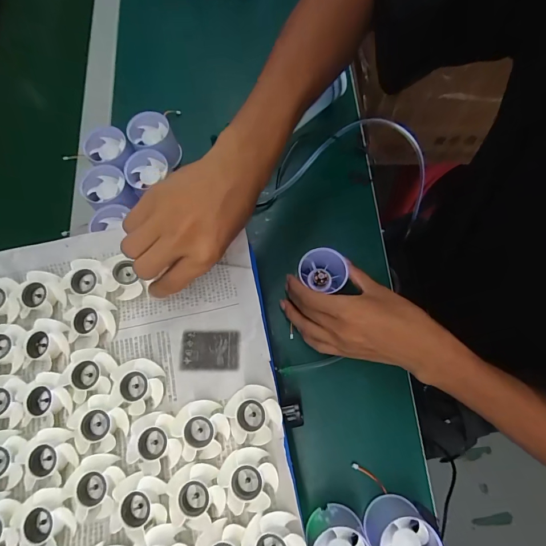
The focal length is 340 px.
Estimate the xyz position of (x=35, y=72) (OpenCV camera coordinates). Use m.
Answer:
(-0.810, -0.681, 1.168)

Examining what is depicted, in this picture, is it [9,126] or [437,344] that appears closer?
[437,344]

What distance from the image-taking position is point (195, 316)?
30.4 cm

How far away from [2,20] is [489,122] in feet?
4.234

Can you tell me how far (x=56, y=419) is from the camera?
0.277 meters

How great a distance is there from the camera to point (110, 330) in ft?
0.978

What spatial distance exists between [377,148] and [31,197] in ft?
4.743

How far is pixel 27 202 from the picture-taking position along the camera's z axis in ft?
4.720

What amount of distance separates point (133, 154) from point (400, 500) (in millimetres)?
467

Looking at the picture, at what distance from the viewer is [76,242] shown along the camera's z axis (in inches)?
12.49

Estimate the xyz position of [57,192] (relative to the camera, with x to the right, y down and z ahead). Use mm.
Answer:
(-967, -359, 1521)

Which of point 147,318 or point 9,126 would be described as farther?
point 9,126

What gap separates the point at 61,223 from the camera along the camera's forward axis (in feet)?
5.265

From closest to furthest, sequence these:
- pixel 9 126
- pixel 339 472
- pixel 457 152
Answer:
pixel 339 472 < pixel 457 152 < pixel 9 126

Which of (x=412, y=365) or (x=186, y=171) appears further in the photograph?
(x=412, y=365)

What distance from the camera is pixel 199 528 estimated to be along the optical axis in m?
0.245

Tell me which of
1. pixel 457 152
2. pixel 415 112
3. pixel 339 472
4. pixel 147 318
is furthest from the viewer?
pixel 457 152

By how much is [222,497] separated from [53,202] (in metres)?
1.674

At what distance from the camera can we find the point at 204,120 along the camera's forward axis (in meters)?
1.263

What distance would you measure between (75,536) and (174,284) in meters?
0.206

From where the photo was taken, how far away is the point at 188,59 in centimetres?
100.8

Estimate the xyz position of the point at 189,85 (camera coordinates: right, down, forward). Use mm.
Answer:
(-270, -601, 1102)

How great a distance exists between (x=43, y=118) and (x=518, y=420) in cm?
166.6
